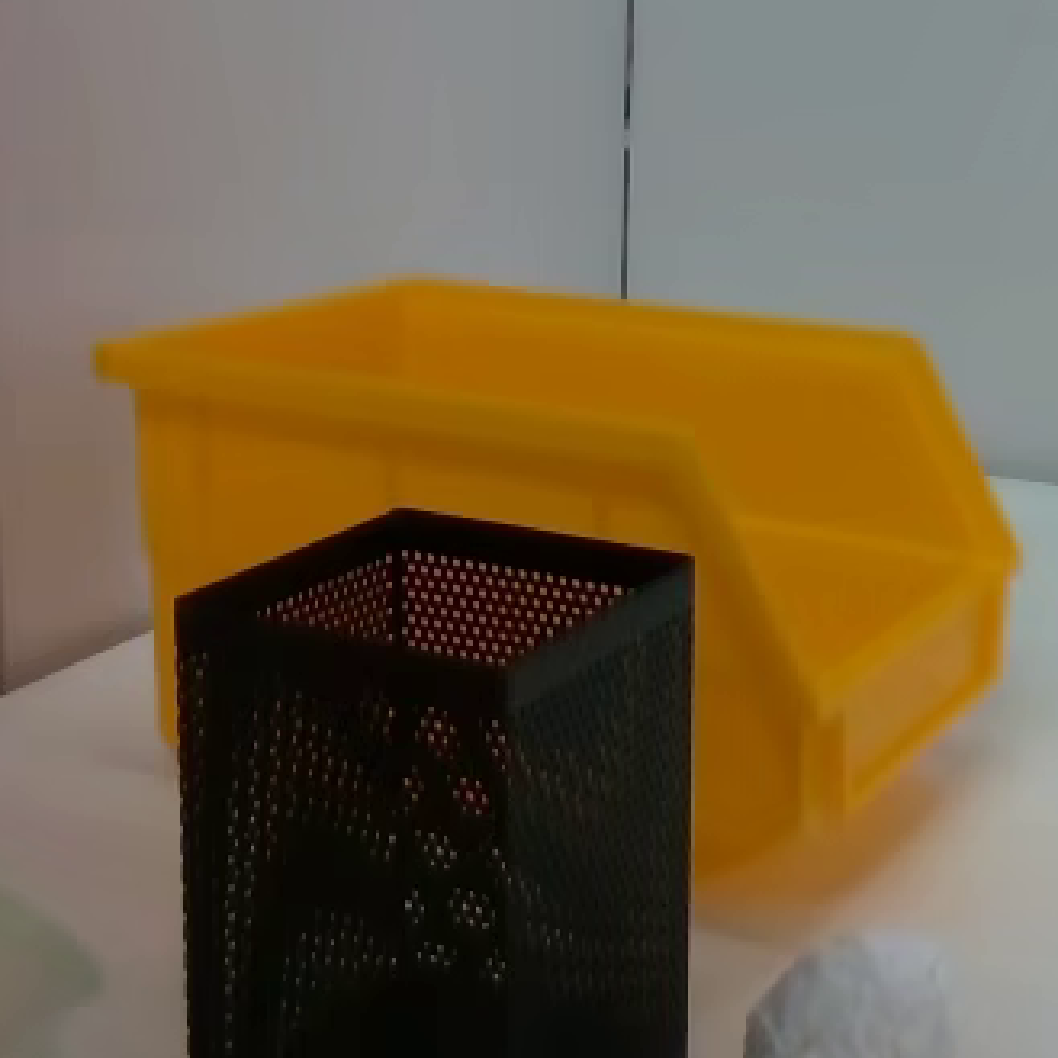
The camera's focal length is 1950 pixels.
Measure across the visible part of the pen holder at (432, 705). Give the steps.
Actual size: about 9.5 cm
Edges: (184, 810), (689, 810)
Size in pixels = 689 - 184 = 505 px
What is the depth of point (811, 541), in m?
0.563
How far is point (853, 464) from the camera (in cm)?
55.6
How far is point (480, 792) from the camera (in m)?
0.325
